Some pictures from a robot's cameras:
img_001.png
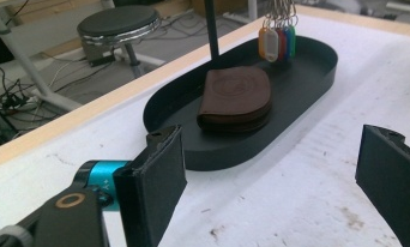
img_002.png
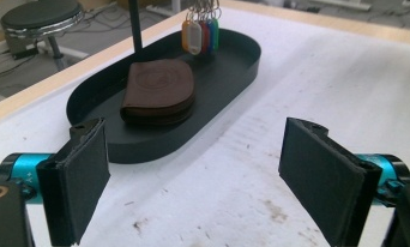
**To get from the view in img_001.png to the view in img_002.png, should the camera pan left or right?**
right

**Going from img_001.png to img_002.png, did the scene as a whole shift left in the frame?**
yes

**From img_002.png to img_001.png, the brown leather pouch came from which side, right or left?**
left

